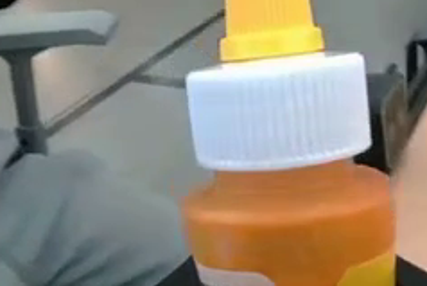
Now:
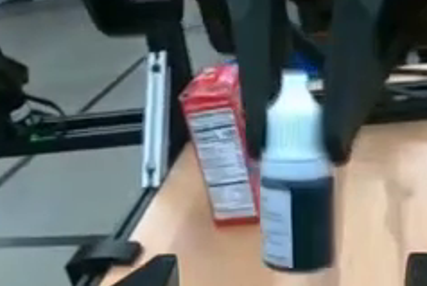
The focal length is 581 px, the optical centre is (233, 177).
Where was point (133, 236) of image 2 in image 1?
out of view
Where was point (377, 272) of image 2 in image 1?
out of view
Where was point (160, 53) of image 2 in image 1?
out of view
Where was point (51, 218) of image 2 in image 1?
hidden
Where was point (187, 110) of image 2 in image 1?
out of view
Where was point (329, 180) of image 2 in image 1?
moved
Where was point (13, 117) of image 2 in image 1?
out of view
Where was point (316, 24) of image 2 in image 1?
out of view
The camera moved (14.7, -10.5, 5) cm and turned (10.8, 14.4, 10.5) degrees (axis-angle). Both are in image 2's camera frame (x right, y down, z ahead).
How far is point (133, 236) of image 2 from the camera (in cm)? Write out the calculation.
Same point in image 1: out of view, so can't triangulate
Estimated depth ≈ 51.0 cm
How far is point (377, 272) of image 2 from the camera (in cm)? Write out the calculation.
Same point in image 1: out of view, so can't triangulate
Estimated depth ≈ 40.7 cm
